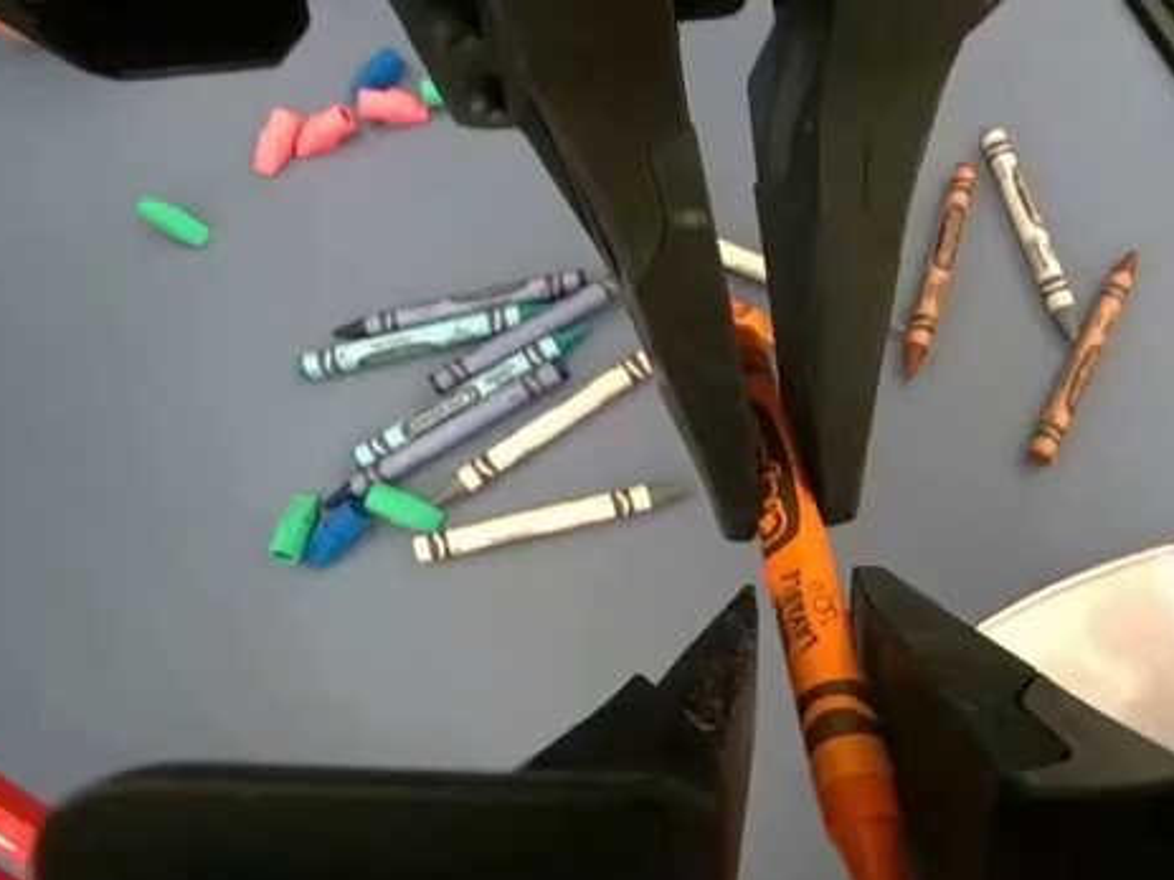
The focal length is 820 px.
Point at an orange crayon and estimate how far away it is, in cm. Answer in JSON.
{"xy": [850, 762], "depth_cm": 8.2}
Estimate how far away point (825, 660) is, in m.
0.090
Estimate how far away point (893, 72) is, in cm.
9.7
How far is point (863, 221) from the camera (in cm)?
10.2
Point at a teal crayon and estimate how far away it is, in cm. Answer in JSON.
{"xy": [335, 358], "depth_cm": 28.6}
